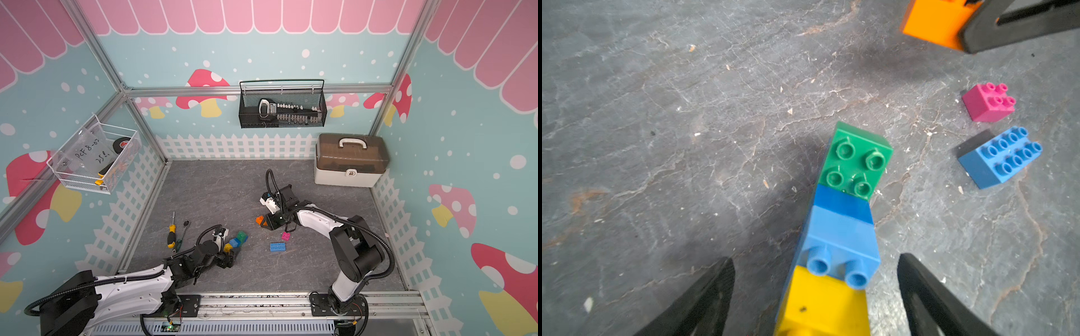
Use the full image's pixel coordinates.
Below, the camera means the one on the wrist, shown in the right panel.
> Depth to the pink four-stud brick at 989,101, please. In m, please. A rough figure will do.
0.19 m.
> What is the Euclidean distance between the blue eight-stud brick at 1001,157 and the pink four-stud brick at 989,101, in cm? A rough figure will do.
6 cm.
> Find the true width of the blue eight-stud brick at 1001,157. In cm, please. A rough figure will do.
3 cm.
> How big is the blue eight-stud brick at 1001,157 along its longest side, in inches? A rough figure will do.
3 in.
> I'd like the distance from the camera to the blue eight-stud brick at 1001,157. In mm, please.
162 mm.
